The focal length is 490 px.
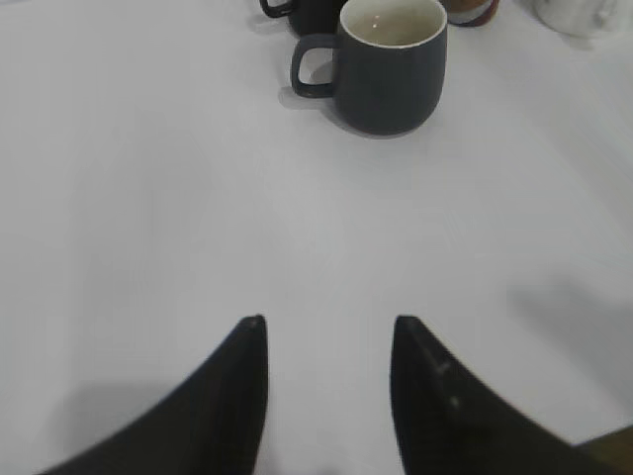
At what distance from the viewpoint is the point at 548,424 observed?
0.853ft

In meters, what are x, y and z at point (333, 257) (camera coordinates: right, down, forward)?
(0.012, 0.025, 0.326)

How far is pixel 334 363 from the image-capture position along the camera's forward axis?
0.282m

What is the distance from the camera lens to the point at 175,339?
11.60 inches

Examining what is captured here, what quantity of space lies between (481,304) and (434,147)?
13.8 centimetres

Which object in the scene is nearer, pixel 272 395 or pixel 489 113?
pixel 272 395

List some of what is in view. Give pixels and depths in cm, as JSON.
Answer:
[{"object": "gray cup", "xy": [388, 64], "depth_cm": 34.1}]

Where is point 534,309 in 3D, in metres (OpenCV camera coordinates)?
(0.133, 0.054, 0.299)

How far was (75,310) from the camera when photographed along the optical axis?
12.16 inches

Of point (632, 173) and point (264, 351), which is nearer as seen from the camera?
point (264, 351)

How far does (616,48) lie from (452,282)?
31.4 cm

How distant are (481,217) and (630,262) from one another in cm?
9.6

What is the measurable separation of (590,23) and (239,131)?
1.120 feet

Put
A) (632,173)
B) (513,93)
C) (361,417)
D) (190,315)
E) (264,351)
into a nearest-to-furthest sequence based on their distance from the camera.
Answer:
1. (264,351)
2. (361,417)
3. (190,315)
4. (632,173)
5. (513,93)

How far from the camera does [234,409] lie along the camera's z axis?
0.084 m

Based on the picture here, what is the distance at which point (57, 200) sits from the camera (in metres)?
0.364

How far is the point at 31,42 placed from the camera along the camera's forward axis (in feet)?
1.604

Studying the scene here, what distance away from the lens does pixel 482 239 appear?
0.332m
